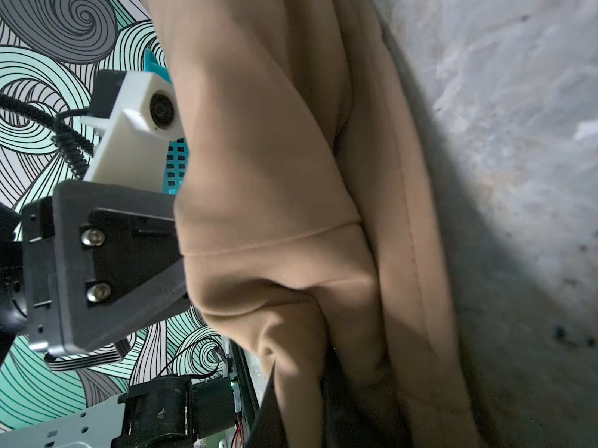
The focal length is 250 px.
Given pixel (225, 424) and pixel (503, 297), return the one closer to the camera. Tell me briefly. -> Pixel (503, 297).
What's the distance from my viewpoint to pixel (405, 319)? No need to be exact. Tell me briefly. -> Approximately 7 centimetres.
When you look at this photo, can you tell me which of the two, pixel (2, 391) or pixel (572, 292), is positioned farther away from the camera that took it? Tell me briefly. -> Pixel (2, 391) sits farther back.
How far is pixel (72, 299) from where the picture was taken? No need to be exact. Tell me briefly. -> It's 10 centimetres away.
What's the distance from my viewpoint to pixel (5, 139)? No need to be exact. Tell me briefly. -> About 47 centimetres.
